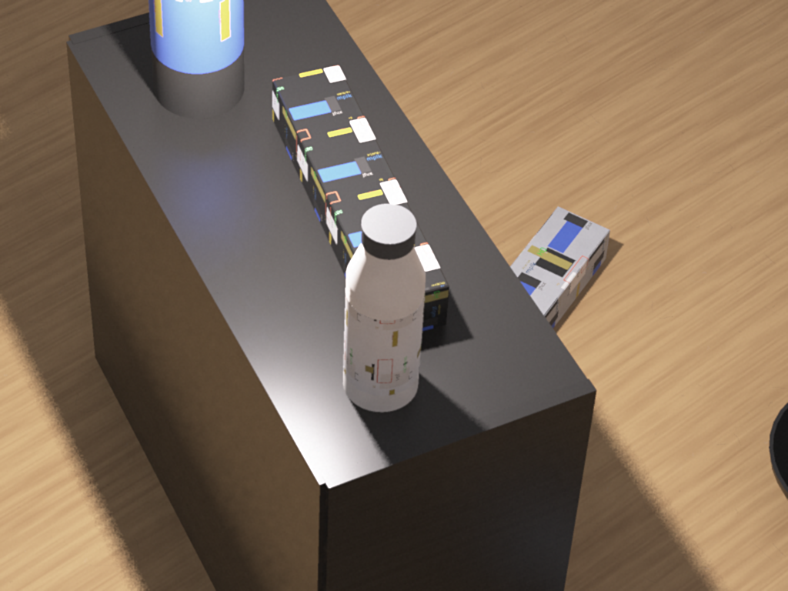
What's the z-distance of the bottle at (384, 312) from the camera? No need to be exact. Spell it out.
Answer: one hundred twenty-eight centimetres
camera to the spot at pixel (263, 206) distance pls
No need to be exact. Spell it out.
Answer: one hundred forty-five centimetres
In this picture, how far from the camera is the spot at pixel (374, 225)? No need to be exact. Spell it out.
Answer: one hundred twenty-six centimetres
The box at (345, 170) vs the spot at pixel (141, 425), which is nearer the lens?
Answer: the box at (345, 170)
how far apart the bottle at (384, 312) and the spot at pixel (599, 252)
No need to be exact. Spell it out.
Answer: sixty centimetres
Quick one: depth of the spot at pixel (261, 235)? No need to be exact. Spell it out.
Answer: one hundred forty-four centimetres
